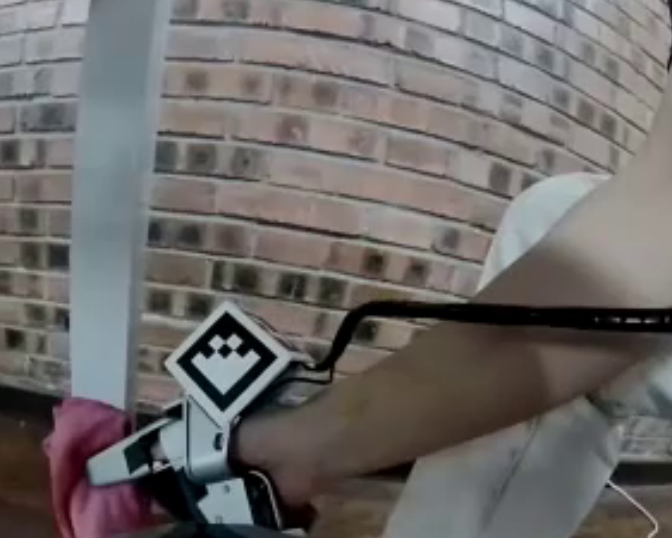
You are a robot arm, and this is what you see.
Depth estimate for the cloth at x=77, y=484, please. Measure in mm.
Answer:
197
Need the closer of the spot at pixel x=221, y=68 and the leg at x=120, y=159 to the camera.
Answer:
leg at x=120, y=159
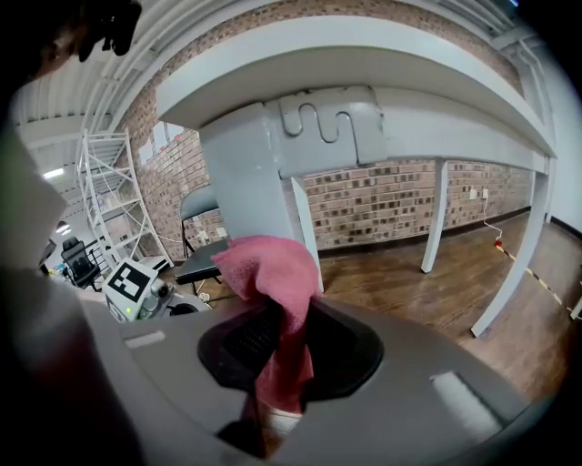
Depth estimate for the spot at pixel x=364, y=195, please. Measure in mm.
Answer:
878
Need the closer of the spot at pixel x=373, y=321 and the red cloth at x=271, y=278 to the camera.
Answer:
spot at pixel x=373, y=321
